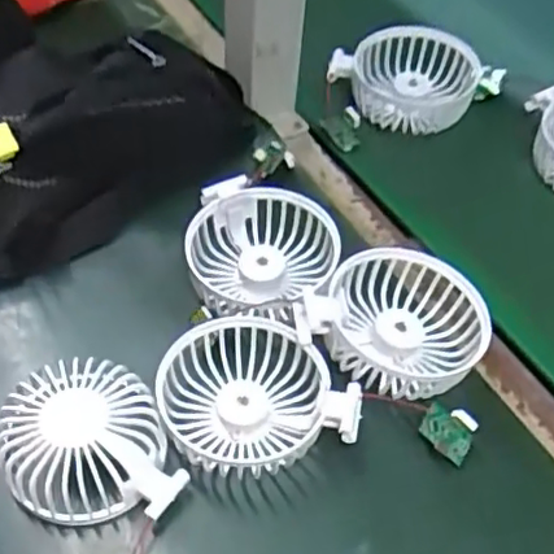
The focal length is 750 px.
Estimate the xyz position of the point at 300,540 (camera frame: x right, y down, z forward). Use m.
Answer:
(0.012, 0.135, 0.366)

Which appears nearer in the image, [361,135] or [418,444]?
[418,444]

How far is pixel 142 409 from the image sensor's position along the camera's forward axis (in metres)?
0.372

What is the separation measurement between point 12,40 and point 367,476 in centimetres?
39.9

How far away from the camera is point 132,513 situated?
14.50 inches

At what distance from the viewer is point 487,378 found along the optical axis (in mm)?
429

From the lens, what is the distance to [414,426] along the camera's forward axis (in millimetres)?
392

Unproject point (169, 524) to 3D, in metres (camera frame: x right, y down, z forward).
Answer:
(-0.056, 0.128, 0.368)

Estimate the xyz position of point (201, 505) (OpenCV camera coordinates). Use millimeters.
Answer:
(-39, 120, 376)

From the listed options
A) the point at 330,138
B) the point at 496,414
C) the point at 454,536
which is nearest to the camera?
the point at 454,536

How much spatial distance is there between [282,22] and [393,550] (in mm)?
326

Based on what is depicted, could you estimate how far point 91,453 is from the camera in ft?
1.172

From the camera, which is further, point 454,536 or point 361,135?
point 361,135

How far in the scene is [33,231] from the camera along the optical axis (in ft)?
1.567

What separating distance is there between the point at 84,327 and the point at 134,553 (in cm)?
15.6

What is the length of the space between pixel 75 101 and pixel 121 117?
31 mm

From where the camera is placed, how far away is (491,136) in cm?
59.7

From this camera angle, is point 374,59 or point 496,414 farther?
point 374,59

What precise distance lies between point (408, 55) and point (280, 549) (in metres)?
0.393

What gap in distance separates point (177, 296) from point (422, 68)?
10.56 inches

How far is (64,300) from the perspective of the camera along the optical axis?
18.44 inches

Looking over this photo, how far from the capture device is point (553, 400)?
0.426 metres

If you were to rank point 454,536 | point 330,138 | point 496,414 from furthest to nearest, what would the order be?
point 330,138 > point 496,414 > point 454,536
